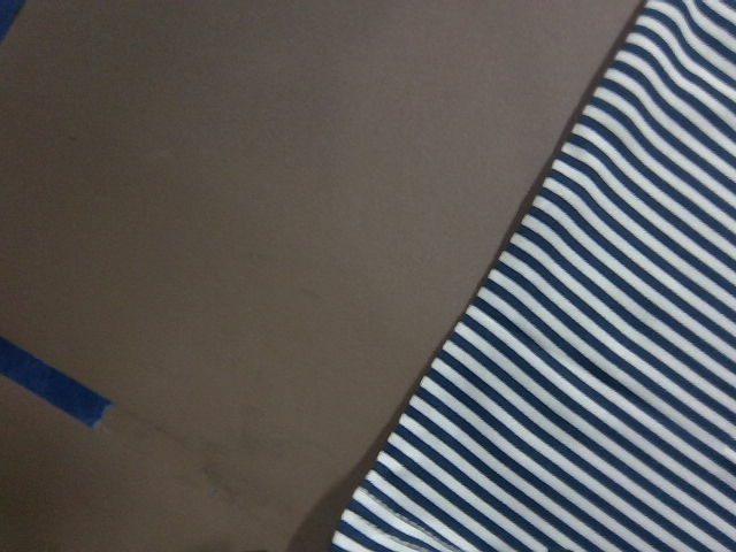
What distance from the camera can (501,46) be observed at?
16.3cm

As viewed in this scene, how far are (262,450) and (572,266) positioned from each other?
0.109 m

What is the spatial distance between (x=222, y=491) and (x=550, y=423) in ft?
0.331

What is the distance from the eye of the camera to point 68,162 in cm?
16.7

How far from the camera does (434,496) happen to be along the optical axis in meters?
0.160

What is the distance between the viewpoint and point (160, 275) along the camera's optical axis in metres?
0.165

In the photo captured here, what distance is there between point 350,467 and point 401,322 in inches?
1.83

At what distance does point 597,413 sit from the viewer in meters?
0.160

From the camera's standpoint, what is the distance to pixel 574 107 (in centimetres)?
16.3

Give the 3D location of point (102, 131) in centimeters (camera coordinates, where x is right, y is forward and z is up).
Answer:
(-8.3, 16.6, 4.6)

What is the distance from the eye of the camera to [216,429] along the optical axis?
163mm

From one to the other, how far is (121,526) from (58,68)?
14.4cm

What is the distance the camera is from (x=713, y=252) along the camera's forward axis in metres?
0.160

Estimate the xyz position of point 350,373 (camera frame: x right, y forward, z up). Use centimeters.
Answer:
(-0.6, 16.2, -2.9)

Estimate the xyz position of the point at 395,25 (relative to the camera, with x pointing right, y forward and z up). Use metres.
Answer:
(0.008, 0.164, 0.078)

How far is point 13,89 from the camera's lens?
0.550 feet

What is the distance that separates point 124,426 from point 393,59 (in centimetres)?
14.0

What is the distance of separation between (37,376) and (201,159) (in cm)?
8.4
